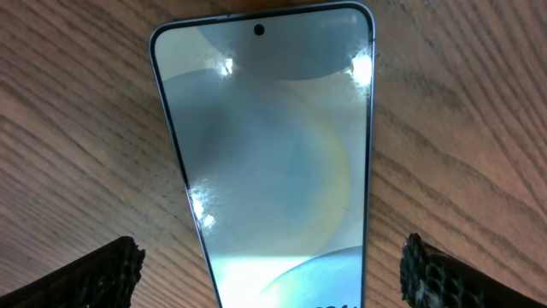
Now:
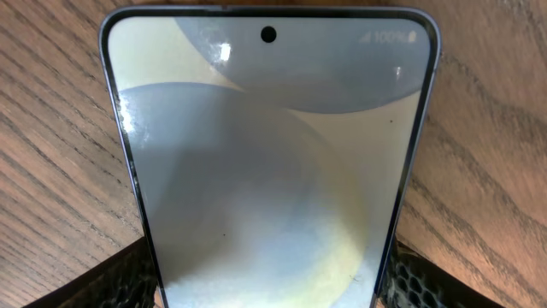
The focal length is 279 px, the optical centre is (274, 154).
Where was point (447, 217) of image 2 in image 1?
[385, 163]
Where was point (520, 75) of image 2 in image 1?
[408, 48]
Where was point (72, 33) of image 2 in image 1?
[95, 59]
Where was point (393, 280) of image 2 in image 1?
on the gripper
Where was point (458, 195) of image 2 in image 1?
[388, 144]
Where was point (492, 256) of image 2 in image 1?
[429, 191]
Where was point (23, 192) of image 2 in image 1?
[68, 178]
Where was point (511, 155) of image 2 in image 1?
[420, 108]
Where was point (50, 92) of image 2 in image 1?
[83, 102]
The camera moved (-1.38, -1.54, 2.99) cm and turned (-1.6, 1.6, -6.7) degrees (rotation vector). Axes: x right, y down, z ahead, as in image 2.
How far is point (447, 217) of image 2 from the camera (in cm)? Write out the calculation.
Match in image 1: (385, 163)
Lens distortion: small
With the camera's turn undone = (385, 163) rotated by (1.6, -1.6, 6.7) degrees = (375, 167)
Disparity in x = 375 − 447 = -72 px
Pixels from centre = 375 − 274 = 101 px
Depth = (focal length × move right − pixels from centre × move ahead) / disparity = (279 × (-1.38) − 101 × 2.99) / (-72) = (-385.02 − 301.99) / (-72) = -687.01 / (-72) = 9.5 cm
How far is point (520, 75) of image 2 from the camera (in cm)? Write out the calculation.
Match in image 1: (408, 48)
Lens distortion: small
With the camera's turn undone = (408, 48) rotated by (1.6, -1.6, 6.7) degrees = (412, 56)
Disparity in x = 412 − 520 = -108 px
Pixels from centre = 412 − 274 = 138 px
Depth = (focal length × move right − pixels from centre × move ahead) / disparity = (279 × (-1.38) − 138 × 2.99) / (-108) = (-385.02 − 412.62) / (-108) = -797.64 / (-108) = 7.4 cm
